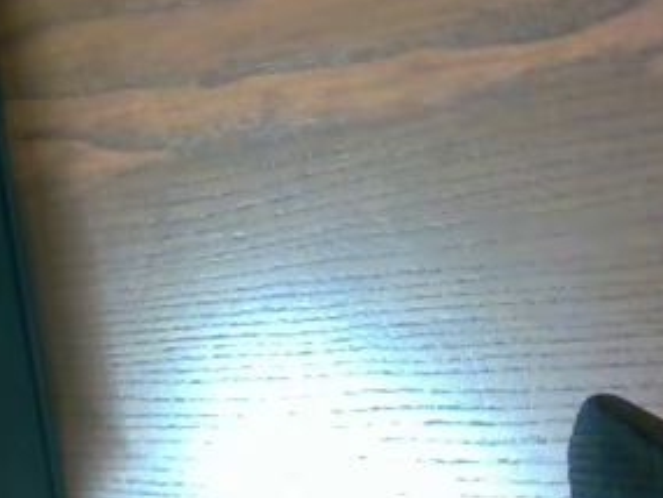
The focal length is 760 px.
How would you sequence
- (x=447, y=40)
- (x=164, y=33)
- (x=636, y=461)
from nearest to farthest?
(x=636, y=461) < (x=447, y=40) < (x=164, y=33)

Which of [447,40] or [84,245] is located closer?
[447,40]

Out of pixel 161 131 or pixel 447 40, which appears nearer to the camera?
pixel 447 40

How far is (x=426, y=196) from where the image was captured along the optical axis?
0.735 feet

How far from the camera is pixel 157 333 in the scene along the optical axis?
0.847 ft

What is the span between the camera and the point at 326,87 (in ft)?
0.737

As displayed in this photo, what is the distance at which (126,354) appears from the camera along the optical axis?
0.263 meters

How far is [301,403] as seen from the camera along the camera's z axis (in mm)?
248

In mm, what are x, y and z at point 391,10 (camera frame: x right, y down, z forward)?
(17, -68, 215)

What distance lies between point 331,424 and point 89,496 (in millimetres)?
104

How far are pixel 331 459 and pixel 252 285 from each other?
0.198ft

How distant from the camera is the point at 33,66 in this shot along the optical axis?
25.0 centimetres

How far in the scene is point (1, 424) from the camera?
0.844 ft

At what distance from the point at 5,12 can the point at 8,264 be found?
0.299 ft

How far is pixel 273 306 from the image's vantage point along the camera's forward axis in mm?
244

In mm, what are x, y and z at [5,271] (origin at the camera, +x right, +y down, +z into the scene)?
(-117, 9, 259)

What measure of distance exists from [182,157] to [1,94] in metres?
0.077

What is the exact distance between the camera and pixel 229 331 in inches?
9.85

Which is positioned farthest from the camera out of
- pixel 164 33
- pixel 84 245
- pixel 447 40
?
pixel 84 245

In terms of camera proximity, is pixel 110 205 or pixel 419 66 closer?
pixel 419 66

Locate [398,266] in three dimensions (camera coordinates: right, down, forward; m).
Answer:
(0.019, 0.005, 0.230)

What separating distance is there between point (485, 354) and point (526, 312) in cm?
1.7

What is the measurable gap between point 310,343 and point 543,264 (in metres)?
0.072
